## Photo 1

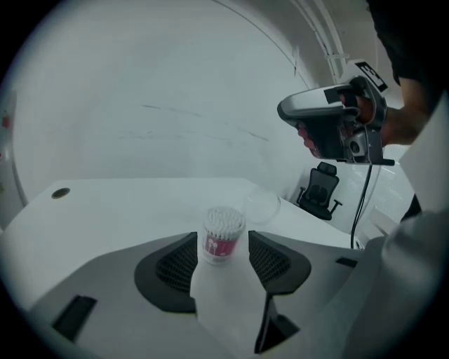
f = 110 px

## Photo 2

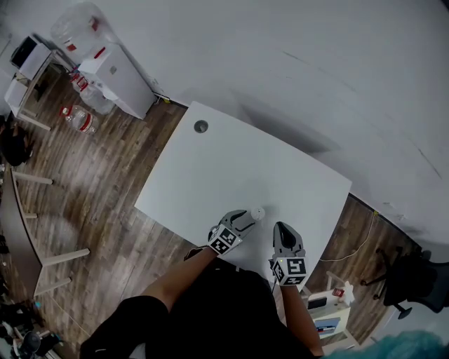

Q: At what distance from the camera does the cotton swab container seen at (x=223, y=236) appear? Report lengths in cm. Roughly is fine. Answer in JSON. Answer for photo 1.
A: {"answer_cm": 11}
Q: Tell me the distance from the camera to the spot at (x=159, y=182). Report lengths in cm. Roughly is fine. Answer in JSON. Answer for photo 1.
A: {"answer_cm": 35}
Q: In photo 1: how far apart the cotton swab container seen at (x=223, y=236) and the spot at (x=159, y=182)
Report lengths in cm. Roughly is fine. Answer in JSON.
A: {"answer_cm": 35}
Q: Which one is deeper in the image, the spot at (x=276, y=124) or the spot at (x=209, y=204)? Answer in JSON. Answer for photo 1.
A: {"answer": "spot at (x=276, y=124)"}
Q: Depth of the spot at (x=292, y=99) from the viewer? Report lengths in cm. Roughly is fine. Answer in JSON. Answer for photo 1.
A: {"answer_cm": 9}
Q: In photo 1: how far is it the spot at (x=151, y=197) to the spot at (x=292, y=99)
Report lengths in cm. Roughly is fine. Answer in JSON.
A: {"answer_cm": 36}
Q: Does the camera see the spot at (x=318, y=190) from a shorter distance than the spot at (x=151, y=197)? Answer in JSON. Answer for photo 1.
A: {"answer": false}
